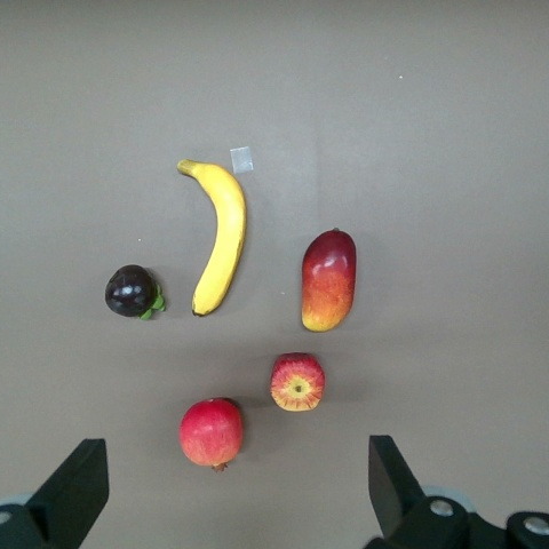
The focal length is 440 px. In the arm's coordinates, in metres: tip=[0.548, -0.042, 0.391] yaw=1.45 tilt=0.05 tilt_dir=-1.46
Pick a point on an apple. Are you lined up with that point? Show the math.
Apple: at (296, 378)
Where the gripper would land: (277, 296)
Gap right in the image ≈ 0.022 m
Gap up in the image ≈ -0.085 m
Image right, in the arm's axes = (cos(yaw), sin(yaw)) = (cos(1.45), sin(1.45)) = (0.121, 0.993)
Image up, in the arm's axes = (-sin(yaw), cos(yaw)) = (-0.993, 0.121)
Move = gap right × image right + gap up × image up = 0.022 × (0.121, 0.993) + (-0.085) × (-0.993, 0.121) = (0.087, 0.012) m
Target = tip + move = (0.548, -0.042) + (0.087, 0.012) = (0.635, -0.030) m
Distance to move = √(0.087² + 0.012²) = 0.088 m
Lined up (within 0.02 m)? 0.088 ≥ 0.02, so no
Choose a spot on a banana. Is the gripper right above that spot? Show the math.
Banana: at (223, 189)
Where the gripper would land: (277, 296)
Gap right in the image ≈ -0.059 m
Gap up in the image ≈ 0.133 m
Image right, in the arm's axes = (cos(yaw), sin(yaw)) = (cos(1.45), sin(1.45)) = (0.121, 0.993)
Image up, in the arm's axes = (-sin(yaw), cos(yaw)) = (-0.993, 0.121)
Move = gap right × image right + gap up × image up = -0.059 × (0.121, 0.993) + 0.133 × (-0.993, 0.121) = (-0.139, -0.042) m
Target = tip + move = (0.548, -0.042) + (-0.139, -0.042) = (0.409, -0.084) m
Distance to move = √((-0.139)² + (-0.042)²) = 0.145 m
Lined up (within 0.02 m)? 0.145 ≥ 0.02, so no
